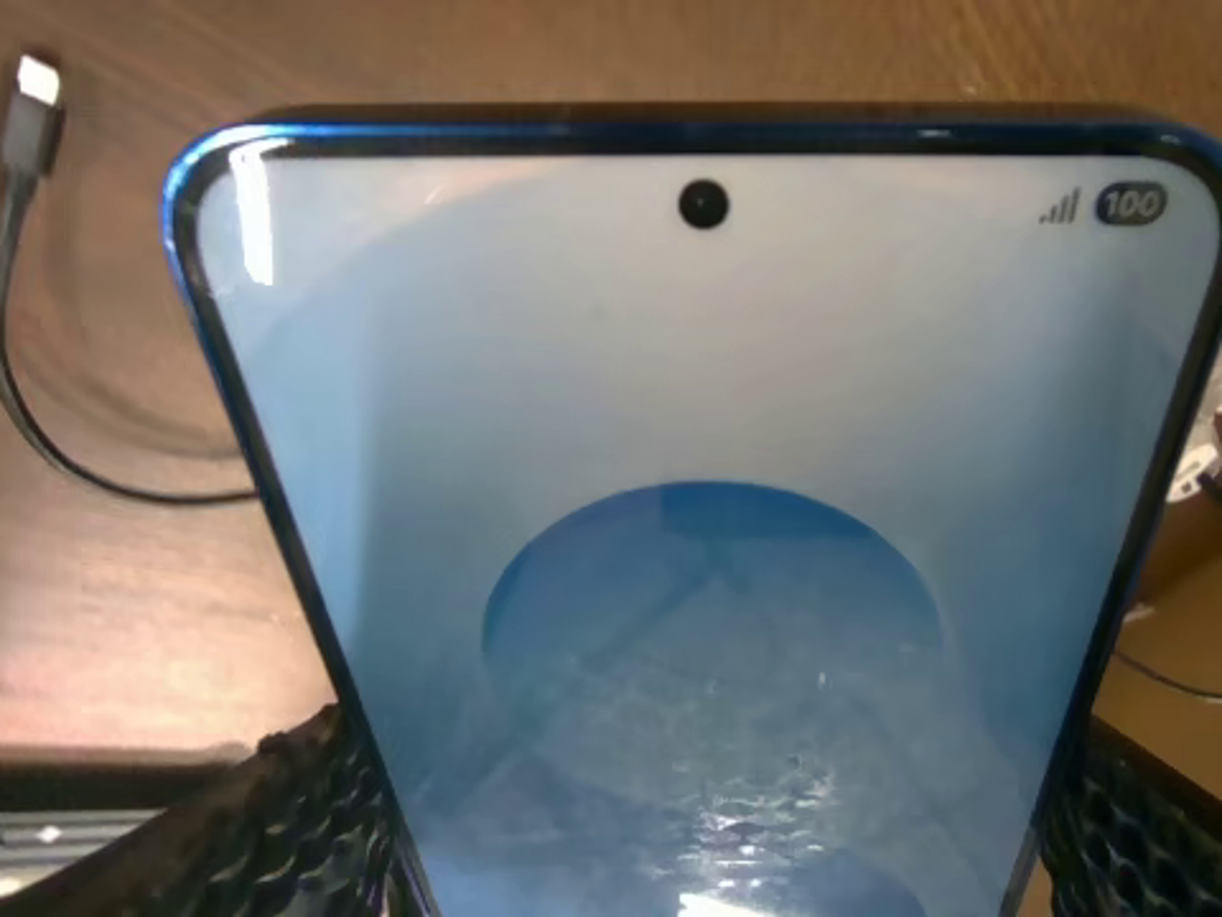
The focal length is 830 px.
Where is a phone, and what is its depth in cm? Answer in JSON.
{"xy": [714, 383], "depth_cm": 6.2}
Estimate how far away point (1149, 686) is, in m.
0.790
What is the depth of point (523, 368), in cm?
6.1
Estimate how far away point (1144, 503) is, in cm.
6.8
